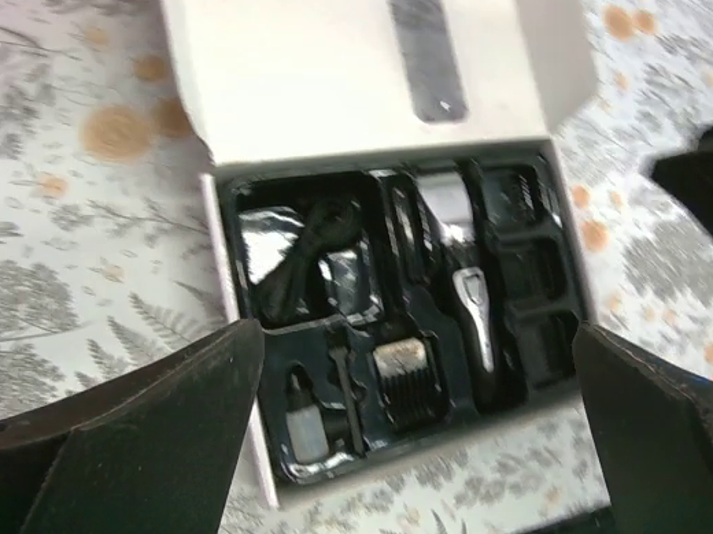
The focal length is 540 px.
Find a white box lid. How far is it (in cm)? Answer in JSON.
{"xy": [287, 54], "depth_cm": 35.4}
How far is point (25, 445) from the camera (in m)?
0.064
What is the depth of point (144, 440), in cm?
8.8
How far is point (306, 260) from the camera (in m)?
0.379
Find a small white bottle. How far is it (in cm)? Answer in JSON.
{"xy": [305, 426], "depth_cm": 33.4}
